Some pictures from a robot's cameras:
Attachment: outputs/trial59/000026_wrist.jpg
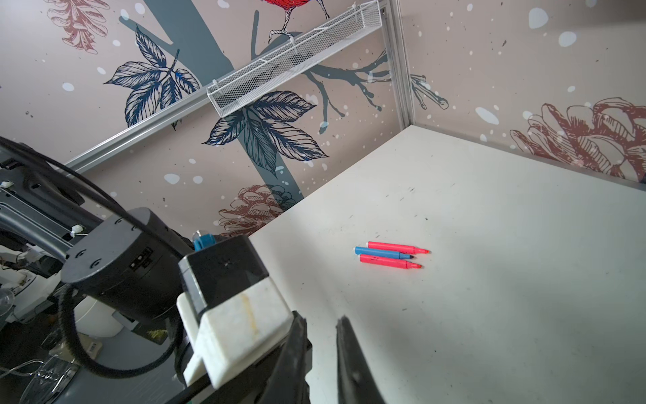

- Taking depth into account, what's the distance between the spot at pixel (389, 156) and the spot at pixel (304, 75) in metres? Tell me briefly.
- Looks like 0.334 metres.
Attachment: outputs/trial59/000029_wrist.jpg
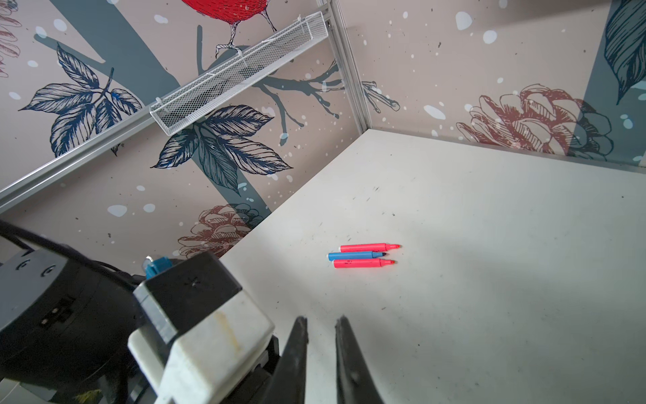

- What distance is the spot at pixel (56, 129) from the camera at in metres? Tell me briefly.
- About 0.451 metres from the camera.
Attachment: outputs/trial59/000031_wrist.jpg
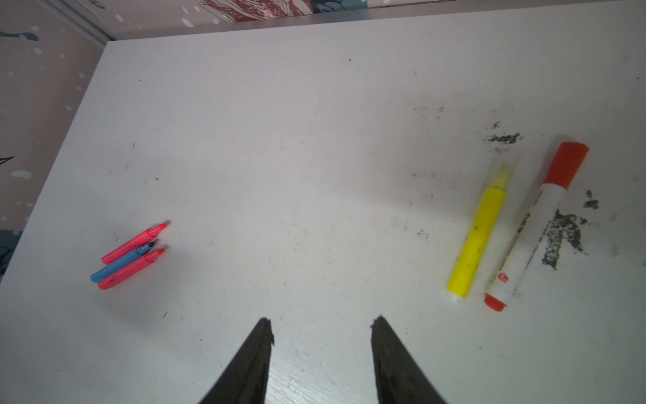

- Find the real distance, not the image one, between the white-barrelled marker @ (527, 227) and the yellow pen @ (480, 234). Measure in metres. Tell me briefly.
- 0.034 metres or so.
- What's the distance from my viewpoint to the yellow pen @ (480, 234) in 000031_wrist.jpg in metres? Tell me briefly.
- Roughly 0.195 metres.
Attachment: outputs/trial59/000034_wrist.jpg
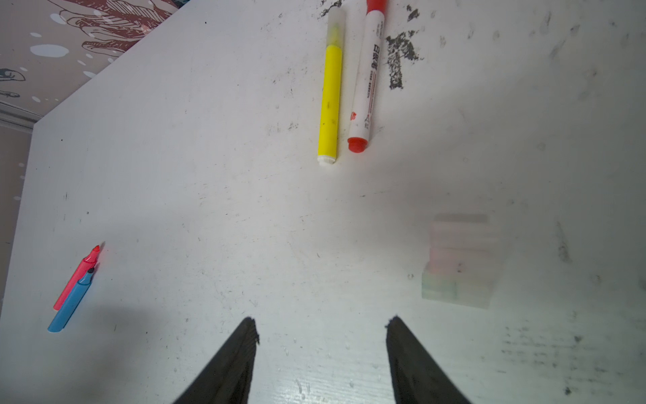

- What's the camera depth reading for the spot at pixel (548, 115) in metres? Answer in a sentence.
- Its depth is about 0.138 metres.
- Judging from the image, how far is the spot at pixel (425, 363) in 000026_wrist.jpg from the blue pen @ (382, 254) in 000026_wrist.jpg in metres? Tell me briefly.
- About 0.179 metres, straight-line.
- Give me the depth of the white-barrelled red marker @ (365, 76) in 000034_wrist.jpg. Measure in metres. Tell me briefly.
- Roughly 0.177 metres.
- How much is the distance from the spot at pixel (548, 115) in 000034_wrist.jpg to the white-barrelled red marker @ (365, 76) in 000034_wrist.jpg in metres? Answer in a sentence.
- It's about 0.119 metres.
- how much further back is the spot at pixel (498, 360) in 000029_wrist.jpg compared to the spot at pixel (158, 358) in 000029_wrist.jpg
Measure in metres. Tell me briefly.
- By about 0.189 metres.
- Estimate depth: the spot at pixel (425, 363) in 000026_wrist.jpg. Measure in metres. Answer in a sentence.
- I'd say 0.322 metres.
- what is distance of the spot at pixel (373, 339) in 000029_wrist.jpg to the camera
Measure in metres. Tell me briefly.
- 0.348 metres.
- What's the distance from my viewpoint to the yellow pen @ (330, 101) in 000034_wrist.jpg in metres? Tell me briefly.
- Estimated at 0.190 metres.
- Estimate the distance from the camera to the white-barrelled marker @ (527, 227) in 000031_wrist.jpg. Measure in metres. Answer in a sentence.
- That's 0.186 metres.
